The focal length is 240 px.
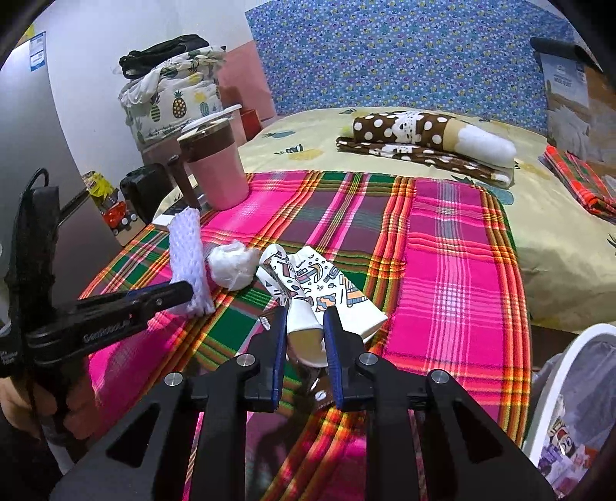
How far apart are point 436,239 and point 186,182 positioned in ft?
1.055

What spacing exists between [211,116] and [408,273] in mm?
1086

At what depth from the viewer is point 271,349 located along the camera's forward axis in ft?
0.281

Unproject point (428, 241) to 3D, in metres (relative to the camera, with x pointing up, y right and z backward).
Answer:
(0.016, 0.130, -0.217)

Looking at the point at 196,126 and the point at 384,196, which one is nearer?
the point at 384,196

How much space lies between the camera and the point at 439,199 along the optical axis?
261mm

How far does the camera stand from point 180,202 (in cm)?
41.1

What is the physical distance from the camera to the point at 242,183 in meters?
0.359

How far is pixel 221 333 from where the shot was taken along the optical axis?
19.2 cm

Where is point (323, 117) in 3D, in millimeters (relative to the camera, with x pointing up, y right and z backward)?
(680, 113, -1020)

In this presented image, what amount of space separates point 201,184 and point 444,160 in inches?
21.17

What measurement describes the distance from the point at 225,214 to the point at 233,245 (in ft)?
0.528

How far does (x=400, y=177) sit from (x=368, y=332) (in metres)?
0.259

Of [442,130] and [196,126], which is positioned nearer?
[442,130]

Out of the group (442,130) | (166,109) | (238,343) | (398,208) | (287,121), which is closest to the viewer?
(238,343)

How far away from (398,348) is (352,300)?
54 millimetres

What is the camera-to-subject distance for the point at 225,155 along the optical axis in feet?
1.027

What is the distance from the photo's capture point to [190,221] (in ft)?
0.716

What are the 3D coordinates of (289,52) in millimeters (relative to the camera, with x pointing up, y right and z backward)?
(1162, -66, -988)

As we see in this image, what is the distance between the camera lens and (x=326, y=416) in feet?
0.412

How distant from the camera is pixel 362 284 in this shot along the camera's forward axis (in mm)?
199

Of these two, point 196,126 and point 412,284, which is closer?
point 412,284

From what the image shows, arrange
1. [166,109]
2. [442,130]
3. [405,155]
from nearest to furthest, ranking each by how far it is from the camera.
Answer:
[442,130]
[405,155]
[166,109]
